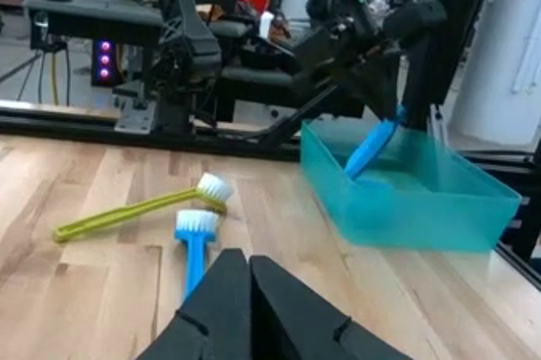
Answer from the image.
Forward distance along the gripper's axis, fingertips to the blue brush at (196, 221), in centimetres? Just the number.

33.5

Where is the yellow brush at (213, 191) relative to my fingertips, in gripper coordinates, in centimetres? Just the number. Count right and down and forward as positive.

(-0.4, 14.1, 42.4)

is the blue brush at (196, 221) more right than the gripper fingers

nope

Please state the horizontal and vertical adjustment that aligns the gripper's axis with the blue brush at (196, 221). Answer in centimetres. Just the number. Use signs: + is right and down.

(-2.1, 13.7)

